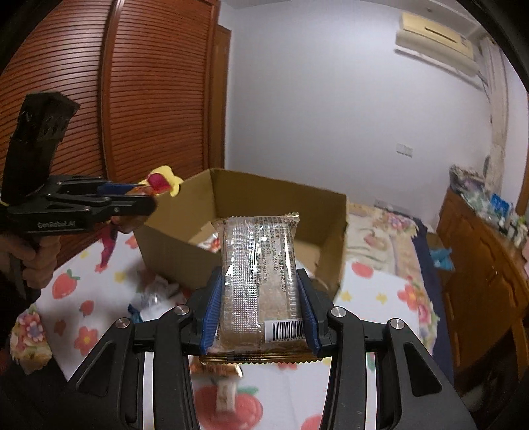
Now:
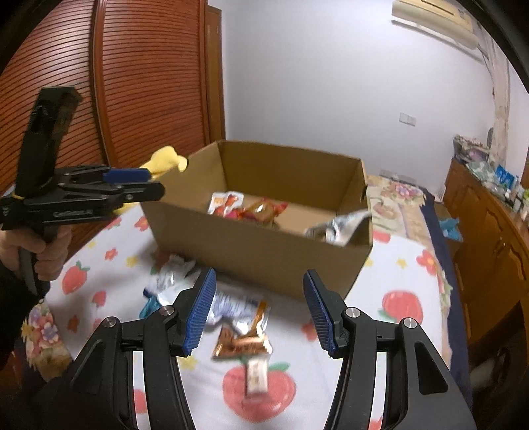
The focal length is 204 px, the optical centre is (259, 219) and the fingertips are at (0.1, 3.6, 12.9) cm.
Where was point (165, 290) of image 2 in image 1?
[148, 308]
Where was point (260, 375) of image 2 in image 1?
[228, 396]
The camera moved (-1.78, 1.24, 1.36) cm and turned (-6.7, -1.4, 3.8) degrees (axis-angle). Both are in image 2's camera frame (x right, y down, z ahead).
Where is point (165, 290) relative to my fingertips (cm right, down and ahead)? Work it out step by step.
Same point in image 1: (148, 308)
Lens distortion: too large to triangulate
Estimated depth ≈ 24.2 cm
Right of the camera ≈ -12.7 cm
Down from the camera ≈ 9.6 cm
Offset = (right, down, depth) - fingertips = (-12.7, 9.6, 24.2) - (0.1, 3.6, 12.9) = (-12.8, 6.0, 11.3) cm
Would closing now pinch that exact spot? no
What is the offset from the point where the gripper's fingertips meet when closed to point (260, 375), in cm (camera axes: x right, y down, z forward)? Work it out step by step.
Same point in image 1: (228, 396)
Lens distortion: too large to triangulate
Estimated depth ≈ 16.5 cm
Right of the camera ≈ 0.1 cm
Down from the camera ≈ 16.2 cm
Offset = (right, down, depth) - fingertips = (0.1, 16.2, 16.5) - (0.1, 3.6, 12.9) = (0.0, 12.6, 3.6) cm
Would closing now pinch that exact spot? no
